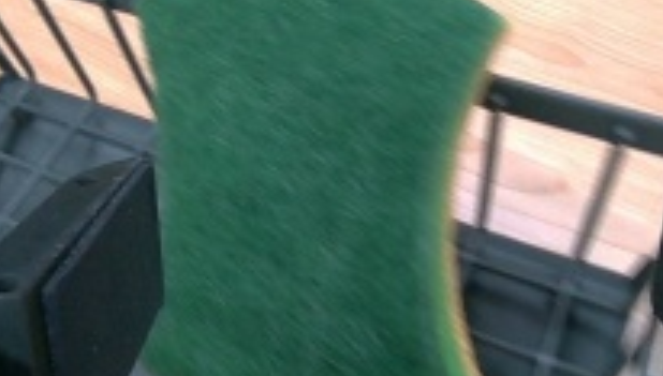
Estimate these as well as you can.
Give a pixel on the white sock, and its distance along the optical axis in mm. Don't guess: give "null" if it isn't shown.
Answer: null
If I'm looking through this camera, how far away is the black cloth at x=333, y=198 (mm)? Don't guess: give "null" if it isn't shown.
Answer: null
